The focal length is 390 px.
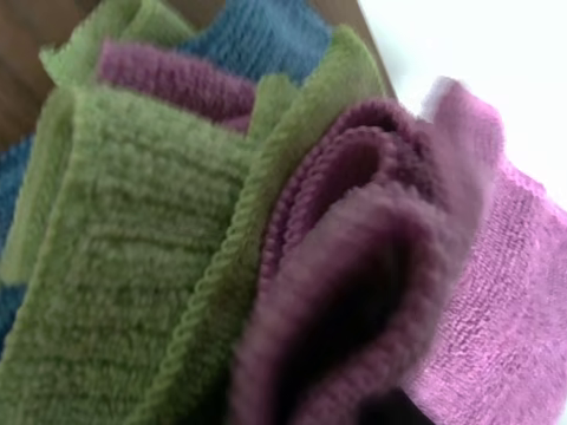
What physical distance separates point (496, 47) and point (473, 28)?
0.75 inches

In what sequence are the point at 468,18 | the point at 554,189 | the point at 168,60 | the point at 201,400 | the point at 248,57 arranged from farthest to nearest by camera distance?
the point at 554,189 > the point at 468,18 > the point at 248,57 > the point at 168,60 > the point at 201,400

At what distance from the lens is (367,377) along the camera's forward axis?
0.184 feet

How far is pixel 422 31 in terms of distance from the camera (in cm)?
23.8

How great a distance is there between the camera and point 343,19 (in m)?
0.21

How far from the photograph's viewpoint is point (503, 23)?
21.3 centimetres

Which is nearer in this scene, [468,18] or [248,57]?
[248,57]

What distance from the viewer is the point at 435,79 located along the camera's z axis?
0.26 meters

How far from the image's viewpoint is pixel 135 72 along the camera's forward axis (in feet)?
0.29

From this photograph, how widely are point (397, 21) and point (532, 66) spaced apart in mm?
87

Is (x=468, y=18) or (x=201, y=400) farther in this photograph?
(x=468, y=18)

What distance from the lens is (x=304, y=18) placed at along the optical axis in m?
0.14

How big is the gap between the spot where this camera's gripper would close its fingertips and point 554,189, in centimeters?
29.0

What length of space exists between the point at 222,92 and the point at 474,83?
0.22m

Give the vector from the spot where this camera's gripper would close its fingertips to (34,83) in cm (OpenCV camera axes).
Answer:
(-7.9, -7.3, 2.4)

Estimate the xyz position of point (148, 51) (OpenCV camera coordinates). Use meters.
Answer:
(-0.031, -0.037, 0.090)

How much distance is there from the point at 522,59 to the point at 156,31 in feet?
0.71

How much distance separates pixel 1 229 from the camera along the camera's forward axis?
99 mm

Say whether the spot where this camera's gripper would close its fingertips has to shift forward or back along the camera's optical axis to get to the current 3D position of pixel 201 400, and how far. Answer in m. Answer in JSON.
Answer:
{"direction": "back", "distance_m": 0.032}

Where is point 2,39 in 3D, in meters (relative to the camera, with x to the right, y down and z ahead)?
(-0.080, -0.049, 0.113)

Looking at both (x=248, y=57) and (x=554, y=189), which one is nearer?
(x=248, y=57)

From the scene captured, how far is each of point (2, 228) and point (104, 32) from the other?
6.4 cm

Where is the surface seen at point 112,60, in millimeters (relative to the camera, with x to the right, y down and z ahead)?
(-37, -33, 86)

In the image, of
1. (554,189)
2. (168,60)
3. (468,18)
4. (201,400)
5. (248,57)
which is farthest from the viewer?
(554,189)

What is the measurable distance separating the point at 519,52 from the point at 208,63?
0.690 feet

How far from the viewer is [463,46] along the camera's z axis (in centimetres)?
23.5

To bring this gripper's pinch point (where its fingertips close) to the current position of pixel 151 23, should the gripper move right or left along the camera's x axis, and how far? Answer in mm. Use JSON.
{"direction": "left", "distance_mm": 43}
